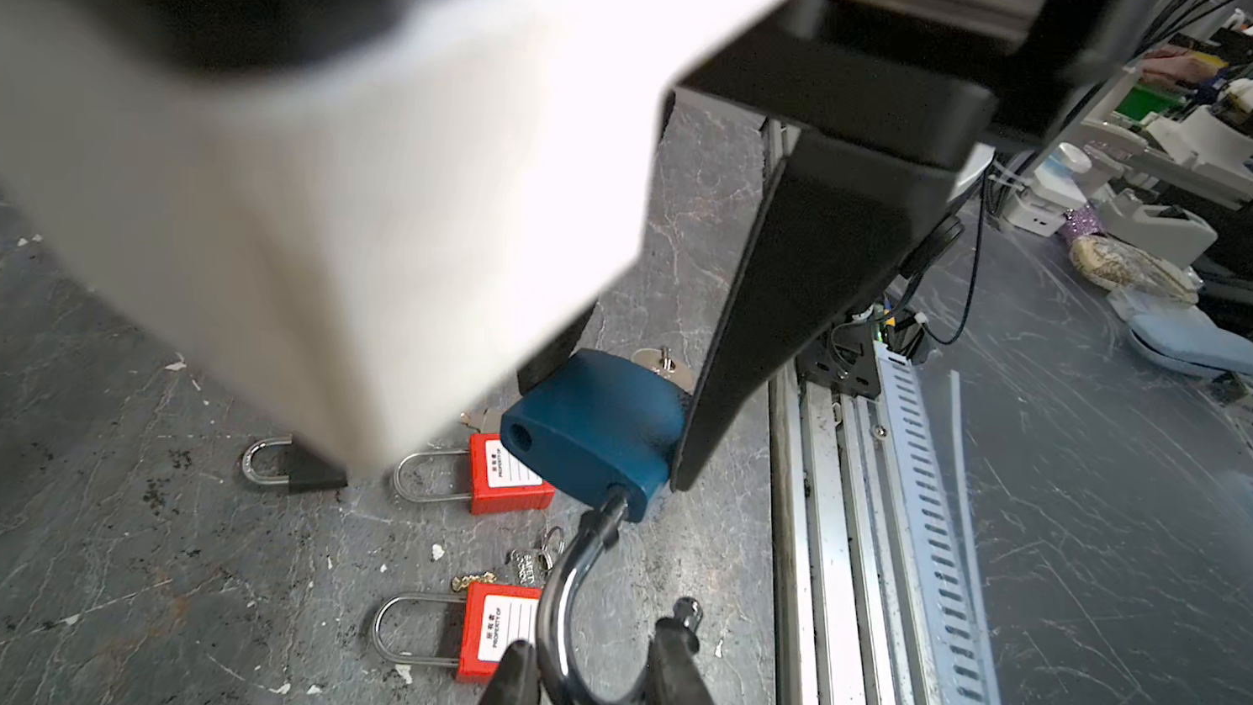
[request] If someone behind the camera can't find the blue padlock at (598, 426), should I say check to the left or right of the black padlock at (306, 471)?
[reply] Right
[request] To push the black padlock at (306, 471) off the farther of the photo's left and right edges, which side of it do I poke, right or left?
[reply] Left
